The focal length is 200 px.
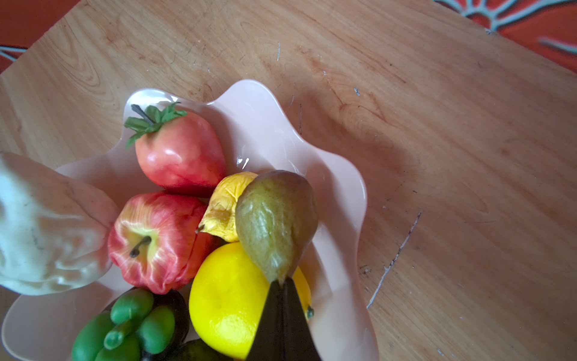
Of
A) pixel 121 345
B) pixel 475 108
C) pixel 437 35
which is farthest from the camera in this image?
pixel 437 35

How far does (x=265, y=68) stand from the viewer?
0.240 meters

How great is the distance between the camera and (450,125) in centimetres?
19.0

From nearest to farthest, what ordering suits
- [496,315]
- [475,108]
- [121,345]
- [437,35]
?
[121,345], [496,315], [475,108], [437,35]

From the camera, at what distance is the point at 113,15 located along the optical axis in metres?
0.307

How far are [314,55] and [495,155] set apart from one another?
0.646 feet

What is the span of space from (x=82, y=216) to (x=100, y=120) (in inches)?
7.51

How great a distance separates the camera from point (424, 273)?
0.546 feet

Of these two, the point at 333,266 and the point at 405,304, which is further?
the point at 405,304

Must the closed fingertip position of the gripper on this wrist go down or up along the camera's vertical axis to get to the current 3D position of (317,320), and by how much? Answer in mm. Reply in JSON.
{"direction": "down", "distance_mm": 39}

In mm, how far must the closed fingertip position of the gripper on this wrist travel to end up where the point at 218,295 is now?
48

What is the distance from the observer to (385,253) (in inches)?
6.87

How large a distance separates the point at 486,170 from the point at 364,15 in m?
0.198

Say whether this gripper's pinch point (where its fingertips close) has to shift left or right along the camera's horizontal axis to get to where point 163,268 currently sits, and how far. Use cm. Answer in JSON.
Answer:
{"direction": "left", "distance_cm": 7.9}

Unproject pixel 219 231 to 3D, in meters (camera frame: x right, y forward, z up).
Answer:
(-0.044, 0.142, -0.036)

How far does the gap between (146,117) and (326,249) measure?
6.21 inches

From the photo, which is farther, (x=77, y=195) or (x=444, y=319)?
(x=444, y=319)

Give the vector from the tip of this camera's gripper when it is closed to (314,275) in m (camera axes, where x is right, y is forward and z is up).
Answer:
(0.022, 0.048, -0.015)

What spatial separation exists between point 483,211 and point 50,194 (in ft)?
1.026

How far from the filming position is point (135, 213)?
138 millimetres

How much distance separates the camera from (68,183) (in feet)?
0.433

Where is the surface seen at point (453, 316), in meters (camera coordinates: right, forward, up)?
(0.133, 0.157, -0.102)

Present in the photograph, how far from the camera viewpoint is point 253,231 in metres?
0.094

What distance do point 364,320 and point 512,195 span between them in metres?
0.169

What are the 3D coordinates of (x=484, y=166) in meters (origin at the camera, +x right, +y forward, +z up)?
(0.178, 0.177, 0.008)

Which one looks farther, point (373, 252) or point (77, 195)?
point (373, 252)

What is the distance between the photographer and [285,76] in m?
0.233
